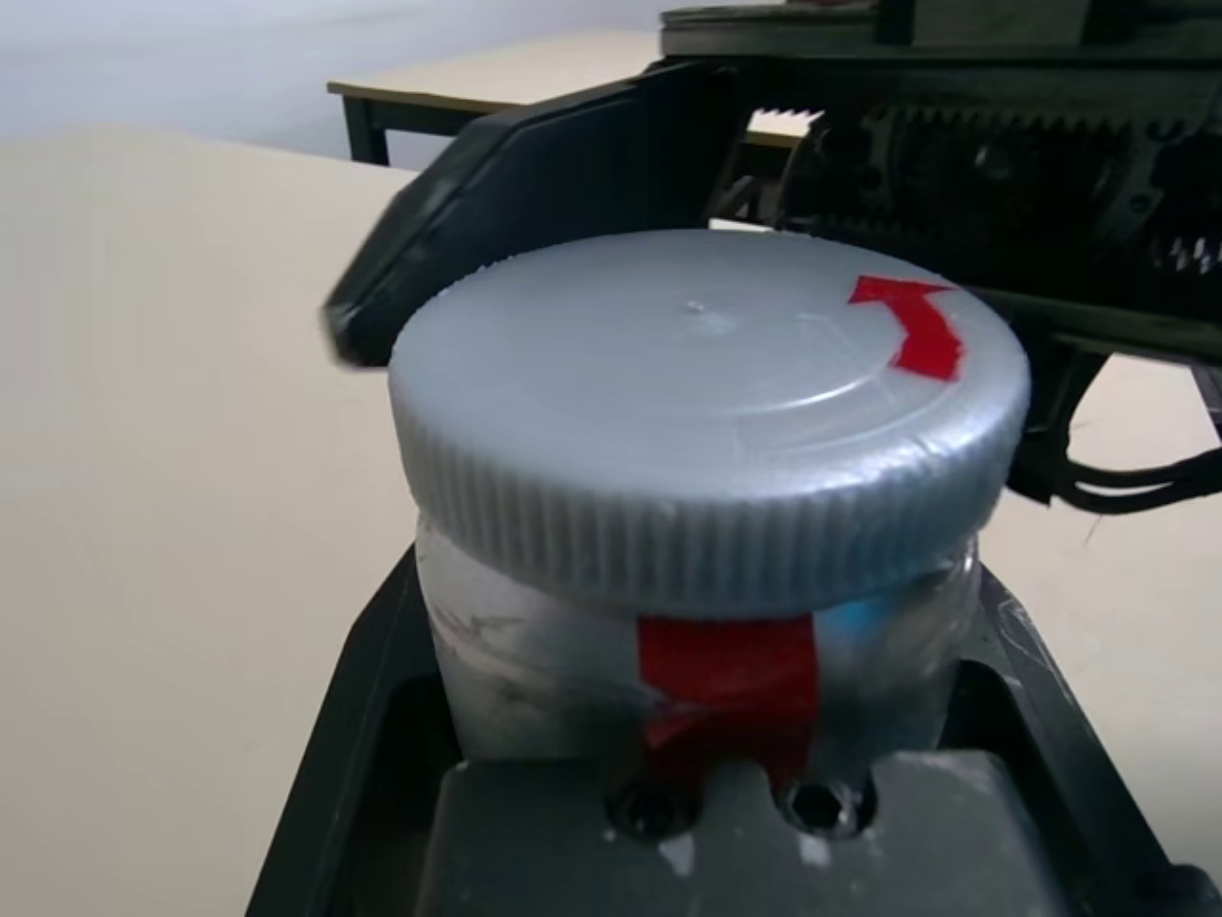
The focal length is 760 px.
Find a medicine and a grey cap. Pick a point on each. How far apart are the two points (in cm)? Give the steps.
Medicine: at (707, 457), depth: about 5.8 cm
Grey cap: at (690, 421), depth: about 6.2 cm
Offset across the image: about 0.3 cm
Depth offset = 6.2 - 5.8 = 0.4 cm
Distance = sqrt(offset across the image^2 + depth offset^2) = sqrt(0.3^2 + 0.4^2) = 0.5 cm
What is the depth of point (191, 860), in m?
0.19
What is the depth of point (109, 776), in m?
0.21
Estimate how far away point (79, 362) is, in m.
0.39
